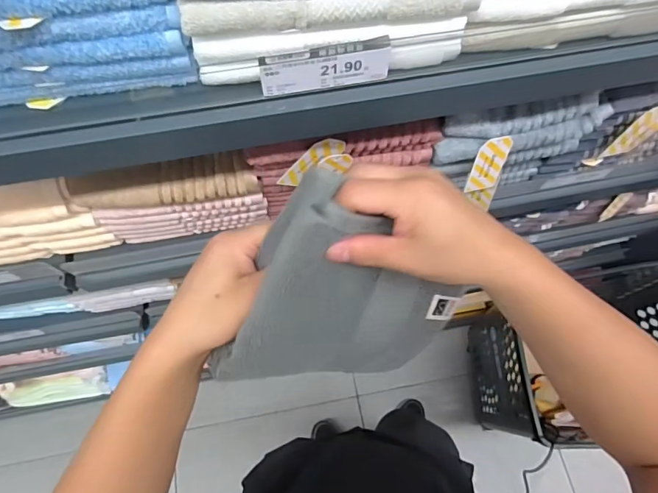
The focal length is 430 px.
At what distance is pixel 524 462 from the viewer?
4.635 feet

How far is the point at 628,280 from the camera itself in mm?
1224

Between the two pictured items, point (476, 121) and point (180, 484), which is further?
point (180, 484)

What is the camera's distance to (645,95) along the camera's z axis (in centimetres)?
47.0

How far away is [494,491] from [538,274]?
1.481 m

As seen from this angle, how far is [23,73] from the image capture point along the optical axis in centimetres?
31.0

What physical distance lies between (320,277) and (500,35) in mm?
242

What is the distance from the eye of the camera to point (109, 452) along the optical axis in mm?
314

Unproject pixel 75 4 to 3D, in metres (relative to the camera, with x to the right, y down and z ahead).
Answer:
(-0.159, -0.152, 0.269)

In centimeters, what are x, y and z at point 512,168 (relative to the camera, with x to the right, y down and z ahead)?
(25.7, -10.9, 60.1)

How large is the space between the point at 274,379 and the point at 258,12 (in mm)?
1369

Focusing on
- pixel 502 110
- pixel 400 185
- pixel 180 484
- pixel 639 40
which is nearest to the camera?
pixel 400 185

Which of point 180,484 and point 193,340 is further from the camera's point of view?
point 180,484

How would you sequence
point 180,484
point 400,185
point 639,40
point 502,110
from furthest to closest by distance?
point 180,484
point 502,110
point 639,40
point 400,185

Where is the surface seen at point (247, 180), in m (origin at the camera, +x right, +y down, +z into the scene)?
(-0.089, -0.072, 0.467)

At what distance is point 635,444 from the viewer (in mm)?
312

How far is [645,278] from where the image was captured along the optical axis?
1.197 meters

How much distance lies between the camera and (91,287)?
1.987 ft

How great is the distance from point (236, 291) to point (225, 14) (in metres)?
0.184

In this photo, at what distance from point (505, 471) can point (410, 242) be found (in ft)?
4.897

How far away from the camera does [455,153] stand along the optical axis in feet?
1.539

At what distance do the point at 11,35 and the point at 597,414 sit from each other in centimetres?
48.7
